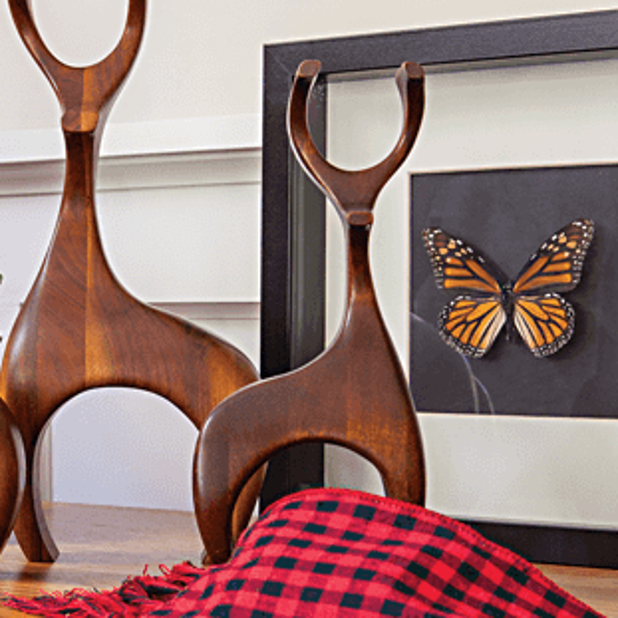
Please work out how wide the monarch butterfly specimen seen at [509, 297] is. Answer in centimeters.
8.3 centimeters.
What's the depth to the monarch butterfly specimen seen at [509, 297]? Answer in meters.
1.083 meters.
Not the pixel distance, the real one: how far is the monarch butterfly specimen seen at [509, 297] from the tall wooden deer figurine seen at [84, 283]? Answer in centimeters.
26.0 centimeters.
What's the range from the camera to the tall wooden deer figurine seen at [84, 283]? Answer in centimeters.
101.5 centimeters.
